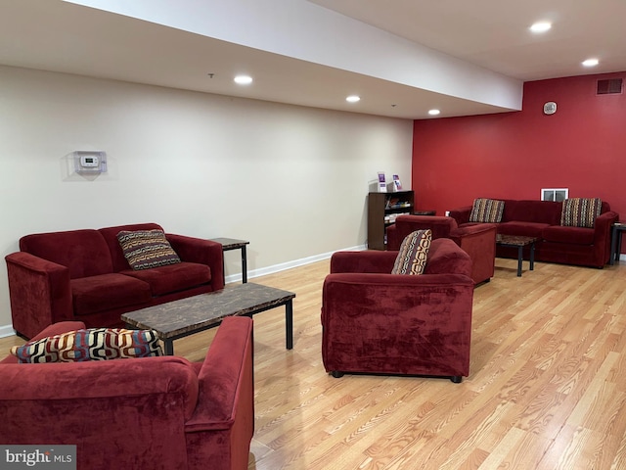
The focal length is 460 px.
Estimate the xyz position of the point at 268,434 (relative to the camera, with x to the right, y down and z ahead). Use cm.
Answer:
(-22, 100, 228)

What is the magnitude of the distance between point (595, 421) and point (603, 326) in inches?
64.9

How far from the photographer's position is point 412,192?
7.70 meters

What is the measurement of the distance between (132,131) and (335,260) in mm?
2378

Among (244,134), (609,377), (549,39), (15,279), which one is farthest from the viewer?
(244,134)

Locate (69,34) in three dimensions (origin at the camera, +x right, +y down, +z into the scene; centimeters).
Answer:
(-144, -118, 269)

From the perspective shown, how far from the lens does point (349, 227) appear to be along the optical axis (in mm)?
6945

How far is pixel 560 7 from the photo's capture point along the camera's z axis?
11.4 ft

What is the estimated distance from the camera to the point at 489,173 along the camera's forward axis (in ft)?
23.6

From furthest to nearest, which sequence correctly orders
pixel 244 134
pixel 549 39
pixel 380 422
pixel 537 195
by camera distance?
pixel 537 195 > pixel 244 134 > pixel 549 39 > pixel 380 422

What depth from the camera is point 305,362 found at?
3104mm

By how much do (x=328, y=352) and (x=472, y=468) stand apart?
1.05 m

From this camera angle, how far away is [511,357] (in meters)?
3.16

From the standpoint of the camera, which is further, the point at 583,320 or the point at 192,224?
the point at 192,224

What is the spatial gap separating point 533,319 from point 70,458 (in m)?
3.66

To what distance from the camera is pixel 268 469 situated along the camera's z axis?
2014 mm

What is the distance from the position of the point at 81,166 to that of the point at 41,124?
1.46 ft

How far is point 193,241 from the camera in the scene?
425cm

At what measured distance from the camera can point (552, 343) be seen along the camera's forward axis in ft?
11.1

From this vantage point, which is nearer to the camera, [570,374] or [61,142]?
[570,374]

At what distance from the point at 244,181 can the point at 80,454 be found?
4252 millimetres

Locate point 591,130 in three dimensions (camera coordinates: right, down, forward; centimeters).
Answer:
(376, -141, 616)

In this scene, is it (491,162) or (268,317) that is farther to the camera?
(491,162)
